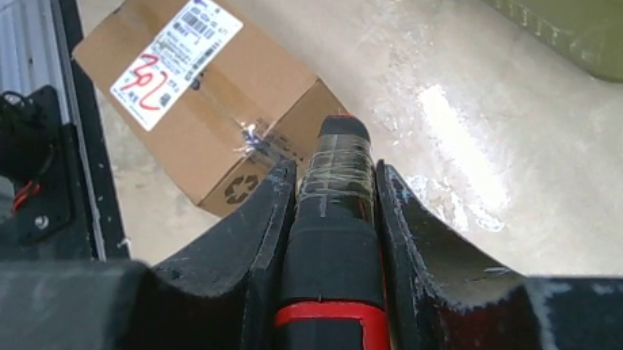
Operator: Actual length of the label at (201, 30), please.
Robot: 12.9 centimeters
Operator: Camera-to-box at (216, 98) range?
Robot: 46.2 centimeters
